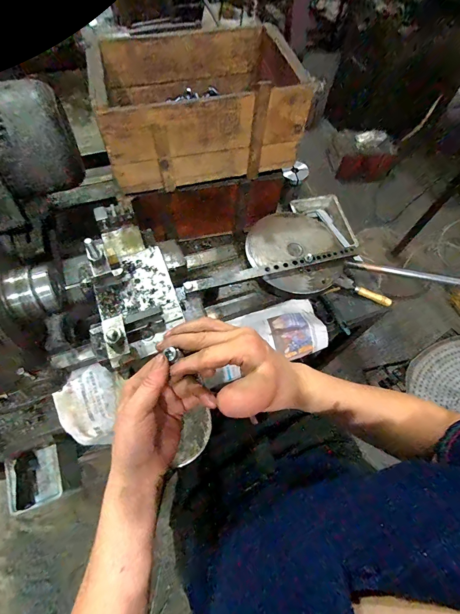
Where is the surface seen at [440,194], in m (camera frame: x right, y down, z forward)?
(1.183, -0.633, 1.699)

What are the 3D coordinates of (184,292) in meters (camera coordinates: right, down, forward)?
(-0.077, -0.024, 0.514)

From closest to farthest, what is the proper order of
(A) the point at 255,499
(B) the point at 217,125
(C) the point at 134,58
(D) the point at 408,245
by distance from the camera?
(A) the point at 255,499
(B) the point at 217,125
(C) the point at 134,58
(D) the point at 408,245

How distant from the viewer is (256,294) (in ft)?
1.813

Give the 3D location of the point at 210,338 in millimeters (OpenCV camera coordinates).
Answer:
(-19, 30, 290)

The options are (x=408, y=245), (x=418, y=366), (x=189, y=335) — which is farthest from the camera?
(x=408, y=245)

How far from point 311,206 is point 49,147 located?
0.596 m

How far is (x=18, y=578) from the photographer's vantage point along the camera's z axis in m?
0.958

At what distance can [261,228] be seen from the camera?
59.3 cm

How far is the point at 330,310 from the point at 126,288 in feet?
1.423

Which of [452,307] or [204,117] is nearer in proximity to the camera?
[204,117]

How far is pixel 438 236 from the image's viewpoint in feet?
5.759

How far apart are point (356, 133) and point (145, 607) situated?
239.8 centimetres

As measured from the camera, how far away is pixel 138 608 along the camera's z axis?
0.262 m

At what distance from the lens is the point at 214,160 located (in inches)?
22.59

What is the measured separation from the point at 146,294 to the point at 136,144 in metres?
0.247

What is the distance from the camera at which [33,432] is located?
22.53 inches

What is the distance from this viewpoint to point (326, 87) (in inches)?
78.48

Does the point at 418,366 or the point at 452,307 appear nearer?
the point at 418,366

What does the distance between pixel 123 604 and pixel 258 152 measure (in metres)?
0.646

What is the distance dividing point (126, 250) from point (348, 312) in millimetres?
482

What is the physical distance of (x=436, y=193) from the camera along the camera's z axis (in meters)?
1.701

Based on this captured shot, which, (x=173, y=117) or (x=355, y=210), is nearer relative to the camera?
(x=173, y=117)
